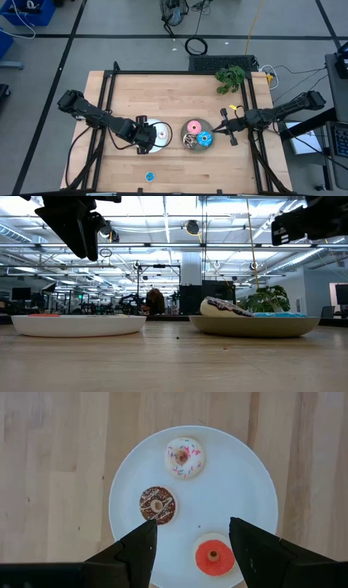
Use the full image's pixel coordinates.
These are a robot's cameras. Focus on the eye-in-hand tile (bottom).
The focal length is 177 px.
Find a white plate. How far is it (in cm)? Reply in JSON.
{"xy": [255, 490], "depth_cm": 20.5}
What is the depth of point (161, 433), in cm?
21.9
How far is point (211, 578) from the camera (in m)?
0.215
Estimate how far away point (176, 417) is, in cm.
23.1
